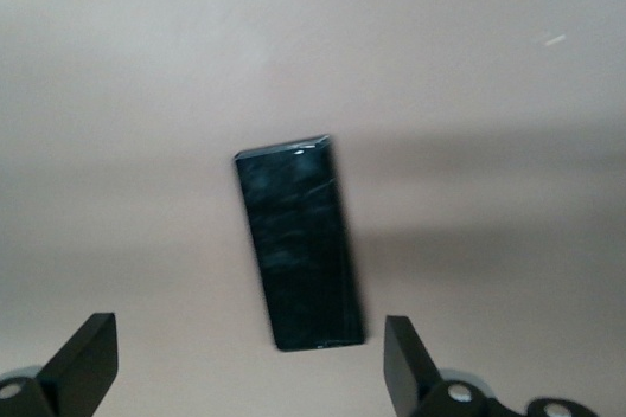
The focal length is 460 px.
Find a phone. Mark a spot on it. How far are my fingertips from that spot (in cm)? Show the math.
Where the fingertips would meet: pixel (254, 327), depth ≈ 16.4 cm
Phone: pixel (288, 181), depth ≈ 33.5 cm
Ahead = object depth - fingertip depth = 33.5 - 16.4 = 17.1 cm
Right of the fingertips ≈ 1.3 cm
Down from the fingertips ≈ -4.4 cm
Total distance = √(ahead² + right² + down²) = √(17.1² + 1.3² + (-4.4)²) = 17.7 cm
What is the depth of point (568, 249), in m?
0.32
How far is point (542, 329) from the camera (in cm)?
32.9
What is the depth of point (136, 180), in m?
0.36
